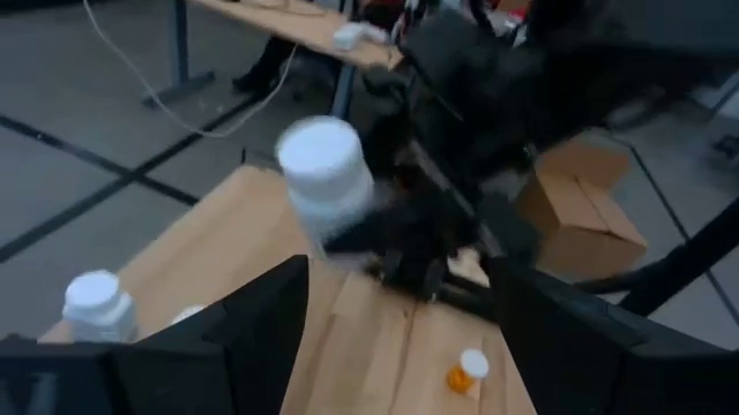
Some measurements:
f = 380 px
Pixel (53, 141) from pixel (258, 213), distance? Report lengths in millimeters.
Around 2218 mm.

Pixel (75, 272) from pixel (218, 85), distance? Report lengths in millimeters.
Around 2009 mm.

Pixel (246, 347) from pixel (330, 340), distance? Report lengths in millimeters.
Around 585 mm.

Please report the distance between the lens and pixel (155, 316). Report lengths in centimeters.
Approximately 41.2 cm.

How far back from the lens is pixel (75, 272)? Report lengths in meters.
1.509 m or so.

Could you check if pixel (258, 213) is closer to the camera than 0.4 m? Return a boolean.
False

